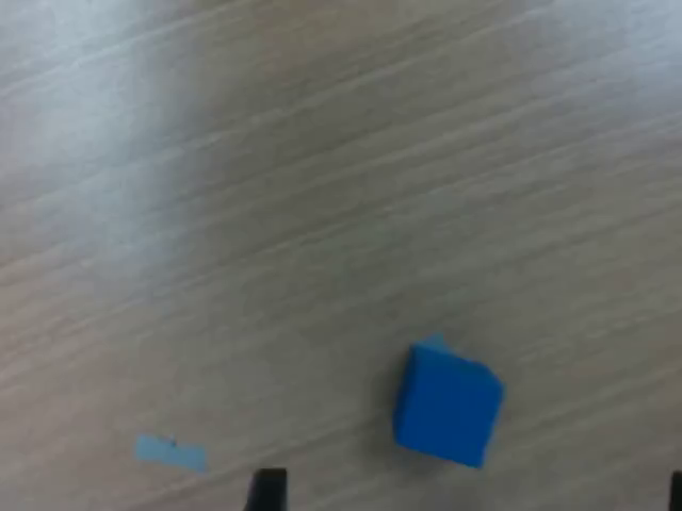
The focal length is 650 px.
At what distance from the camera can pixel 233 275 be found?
214mm

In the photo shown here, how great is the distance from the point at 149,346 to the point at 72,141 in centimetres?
7.1

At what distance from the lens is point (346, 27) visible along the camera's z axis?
0.692 feet

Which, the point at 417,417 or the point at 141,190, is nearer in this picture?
the point at 417,417

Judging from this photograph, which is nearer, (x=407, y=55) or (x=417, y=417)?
(x=417, y=417)

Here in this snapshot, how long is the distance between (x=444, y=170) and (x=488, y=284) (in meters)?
0.04

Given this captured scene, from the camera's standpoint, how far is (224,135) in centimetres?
21.3

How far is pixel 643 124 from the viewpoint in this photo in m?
0.21

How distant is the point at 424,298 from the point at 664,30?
114 millimetres

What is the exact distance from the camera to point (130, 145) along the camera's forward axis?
213 millimetres

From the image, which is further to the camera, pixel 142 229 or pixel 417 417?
pixel 142 229

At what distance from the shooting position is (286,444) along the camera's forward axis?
21.5cm

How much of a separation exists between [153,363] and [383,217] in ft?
0.29

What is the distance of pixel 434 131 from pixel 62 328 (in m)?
0.14

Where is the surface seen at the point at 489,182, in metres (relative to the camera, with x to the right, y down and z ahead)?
(0.049, -0.024, 0.212)

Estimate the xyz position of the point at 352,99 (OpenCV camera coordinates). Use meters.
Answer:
(0.004, -0.051, 0.212)

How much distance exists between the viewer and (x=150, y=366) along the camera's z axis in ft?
0.71

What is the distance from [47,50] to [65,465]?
136 millimetres

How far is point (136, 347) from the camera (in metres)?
0.21

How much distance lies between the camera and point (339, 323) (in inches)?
8.42

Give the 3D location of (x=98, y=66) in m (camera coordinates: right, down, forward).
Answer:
(-0.078, -0.062, 0.212)
